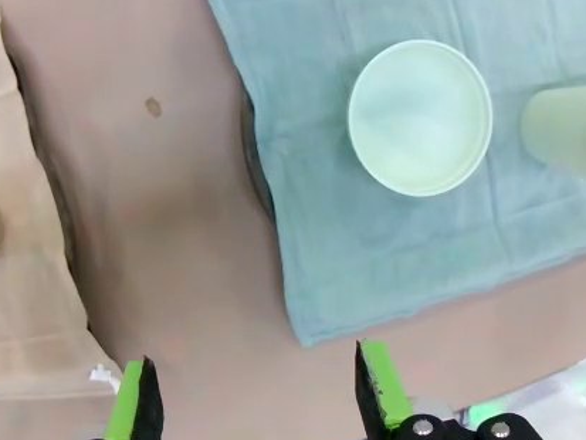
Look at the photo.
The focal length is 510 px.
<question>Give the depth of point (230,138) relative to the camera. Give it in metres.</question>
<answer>Around 0.409 meters</answer>
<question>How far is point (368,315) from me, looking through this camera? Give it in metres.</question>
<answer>Around 0.423 meters</answer>
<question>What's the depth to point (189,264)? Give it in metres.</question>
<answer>Around 0.428 meters</answer>
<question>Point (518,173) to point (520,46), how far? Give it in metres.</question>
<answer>Around 0.109 meters</answer>
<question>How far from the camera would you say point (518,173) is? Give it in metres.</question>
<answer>Around 0.416 meters</answer>
